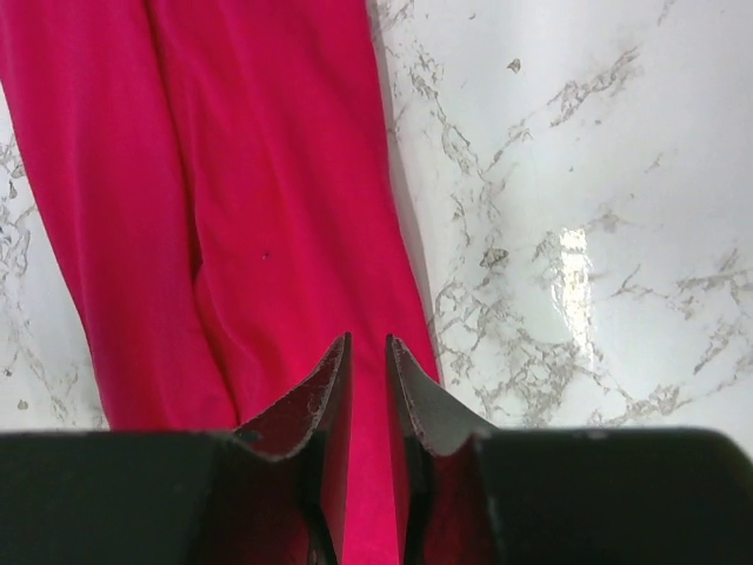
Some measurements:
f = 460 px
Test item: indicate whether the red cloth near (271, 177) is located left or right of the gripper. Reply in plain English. For the red cloth near (271, 177), it's left.
